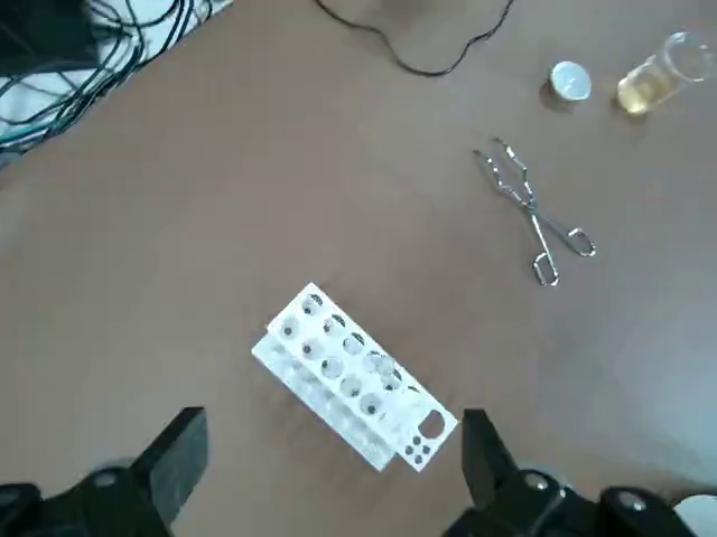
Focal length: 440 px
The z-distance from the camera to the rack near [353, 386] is 460 millimeters.
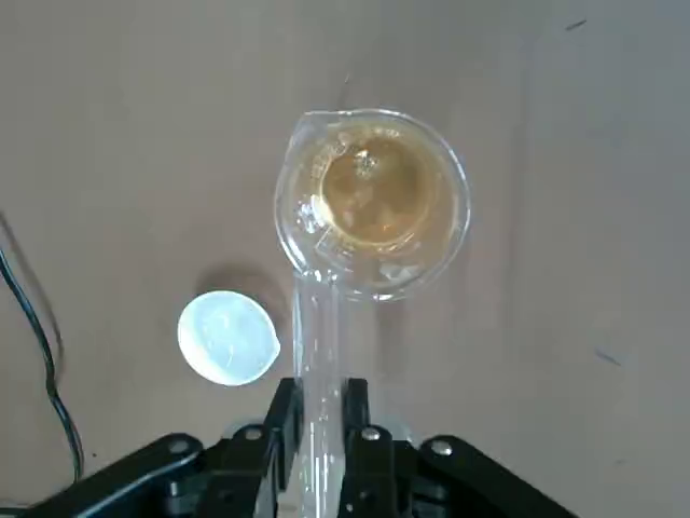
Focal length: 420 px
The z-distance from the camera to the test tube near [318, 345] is 193 millimeters.
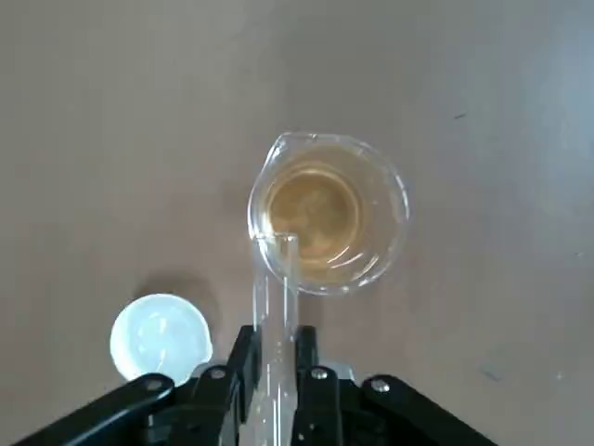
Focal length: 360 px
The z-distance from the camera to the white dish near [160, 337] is 246 millimeters.
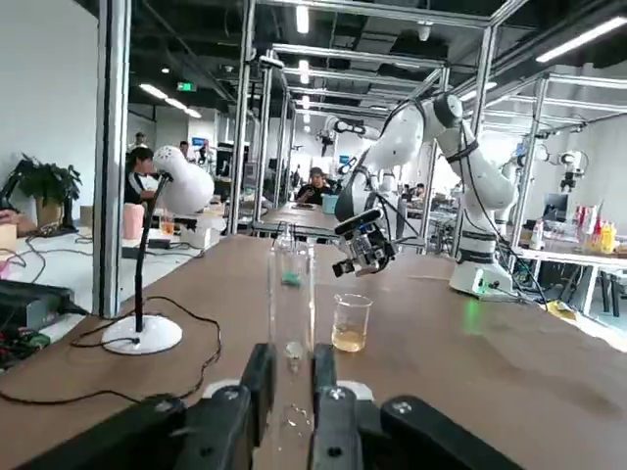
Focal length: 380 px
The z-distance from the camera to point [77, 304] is 872 millimeters.
